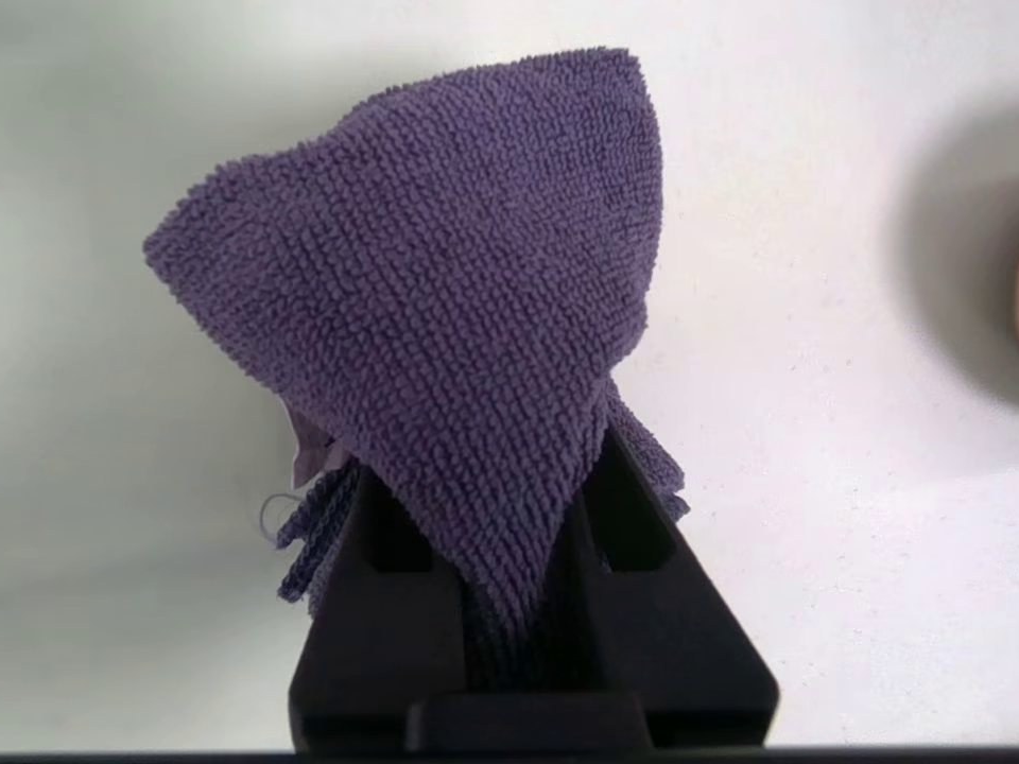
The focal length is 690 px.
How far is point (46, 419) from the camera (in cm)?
17.0
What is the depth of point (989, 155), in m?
0.169
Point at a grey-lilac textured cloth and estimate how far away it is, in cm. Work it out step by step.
Location: (408, 261)
Endpoints: (367, 100), (551, 547)
Apparent size = √((551 − 367)² + (547 − 100)²) = 483 px
True size ≈ 6.3 cm
Distance from the camera = focal length × true size ÷ apparent size = 690 × 6.3 ÷ 483 = 9.0 cm
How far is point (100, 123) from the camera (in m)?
0.166
